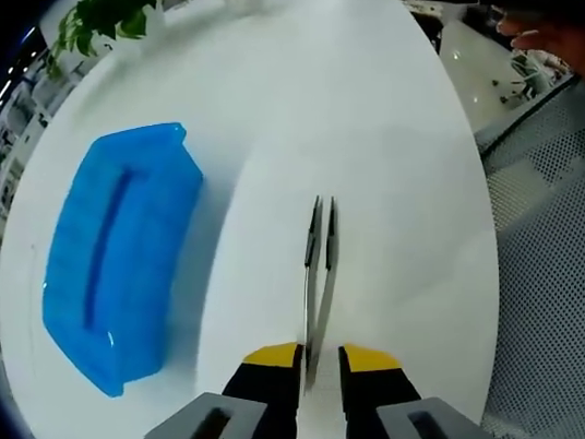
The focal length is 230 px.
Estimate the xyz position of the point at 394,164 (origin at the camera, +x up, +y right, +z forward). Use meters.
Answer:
(0.043, 0.076, 0.158)

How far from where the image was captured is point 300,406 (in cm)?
10.4

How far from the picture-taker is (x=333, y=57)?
8.86 inches

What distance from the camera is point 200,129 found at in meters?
0.194

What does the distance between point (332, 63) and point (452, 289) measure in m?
0.254

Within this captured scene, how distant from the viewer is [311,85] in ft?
0.663

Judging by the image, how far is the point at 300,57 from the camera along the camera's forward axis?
9.03 inches

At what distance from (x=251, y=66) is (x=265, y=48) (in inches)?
2.00

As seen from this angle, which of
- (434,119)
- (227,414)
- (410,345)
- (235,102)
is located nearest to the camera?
(227,414)

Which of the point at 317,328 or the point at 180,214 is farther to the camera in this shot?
the point at 180,214

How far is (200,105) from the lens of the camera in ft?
0.688

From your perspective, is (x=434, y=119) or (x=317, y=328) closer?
(x=317, y=328)

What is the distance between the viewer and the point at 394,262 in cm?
13.1

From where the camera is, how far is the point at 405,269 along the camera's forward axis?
0.422 feet

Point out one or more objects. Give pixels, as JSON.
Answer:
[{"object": "mesh chair", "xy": [583, 310]}, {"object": "container", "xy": [119, 249]}]

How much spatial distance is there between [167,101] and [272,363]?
0.951 feet

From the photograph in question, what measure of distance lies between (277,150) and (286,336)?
131 millimetres

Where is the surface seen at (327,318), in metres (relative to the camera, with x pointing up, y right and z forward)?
(-0.057, 0.020, 0.124)
